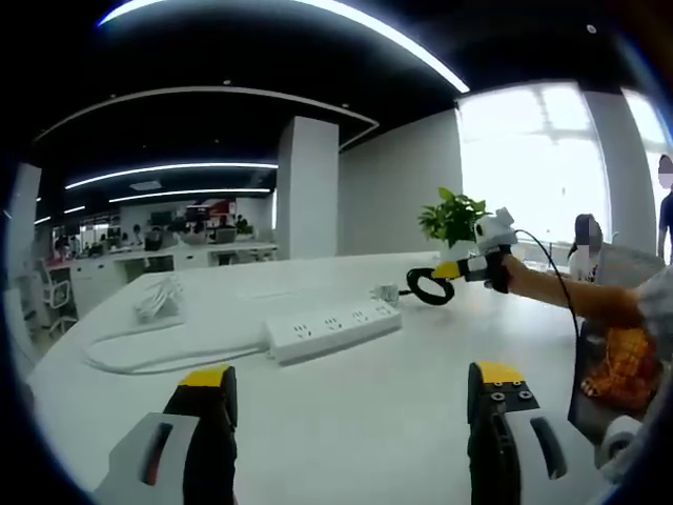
The surface at 331,249 nearer to the lens than the surface at 508,116?
=> no
Tell me how far into the scene the surface at 380,164 sits, measured from the camera.
=> 10 ft
What's the depth of the surface at 471,105 in this frame?
=> 6 ft
How far does the surface at 380,164 sit from the surface at 508,116?
=> 7 ft
Pick the nearer of the surface at 353,403 and the surface at 475,166.
=> the surface at 353,403
Could you estimate how far the surface at 328,318 is from the camera?
=> 1 ft
Distance of the surface at 331,249 relative to the surface at 328,318?
=> 9 ft
